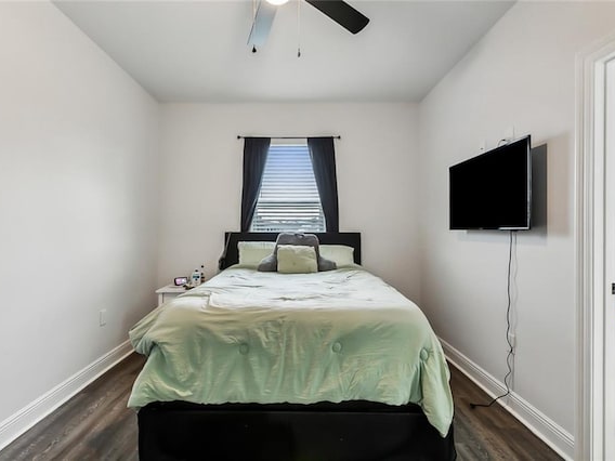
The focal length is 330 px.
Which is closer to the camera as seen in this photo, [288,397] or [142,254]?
[288,397]

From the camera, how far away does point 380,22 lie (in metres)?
2.35

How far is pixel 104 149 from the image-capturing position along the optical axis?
107 inches

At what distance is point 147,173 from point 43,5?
1694 millimetres

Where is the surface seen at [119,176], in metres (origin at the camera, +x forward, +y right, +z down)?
(2.97, -1.72, -0.49)

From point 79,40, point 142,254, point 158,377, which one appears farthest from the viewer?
point 142,254

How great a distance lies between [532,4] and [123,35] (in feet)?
9.13

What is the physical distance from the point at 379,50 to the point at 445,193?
142 cm

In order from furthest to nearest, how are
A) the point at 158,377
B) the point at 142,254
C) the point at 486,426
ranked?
the point at 142,254 → the point at 486,426 → the point at 158,377

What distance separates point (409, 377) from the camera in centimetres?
158

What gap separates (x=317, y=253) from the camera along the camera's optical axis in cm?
328

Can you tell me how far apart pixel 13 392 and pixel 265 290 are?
1526 millimetres

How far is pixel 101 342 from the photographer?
269 centimetres

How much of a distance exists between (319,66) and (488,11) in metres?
1.31

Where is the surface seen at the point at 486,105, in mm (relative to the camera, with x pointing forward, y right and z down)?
(2517, 1330, -931)

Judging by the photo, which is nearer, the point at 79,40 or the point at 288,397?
the point at 288,397

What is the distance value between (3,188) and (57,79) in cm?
89

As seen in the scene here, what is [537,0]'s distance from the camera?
2.01 m

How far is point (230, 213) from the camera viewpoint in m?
3.84

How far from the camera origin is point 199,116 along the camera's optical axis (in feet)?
12.6

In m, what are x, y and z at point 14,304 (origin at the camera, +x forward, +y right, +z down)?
(1.85, -1.68, 0.43)

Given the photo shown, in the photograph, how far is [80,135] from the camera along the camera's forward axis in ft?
7.92
